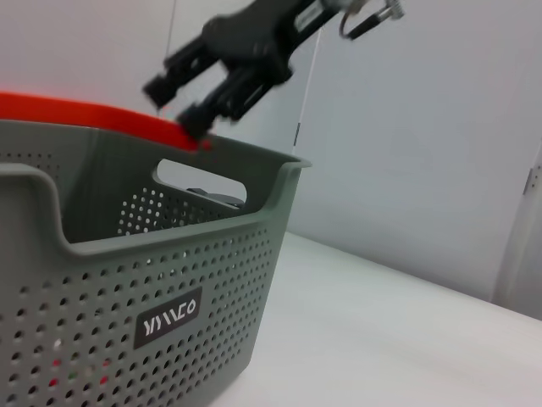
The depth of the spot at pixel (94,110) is 52.4 centimeters.
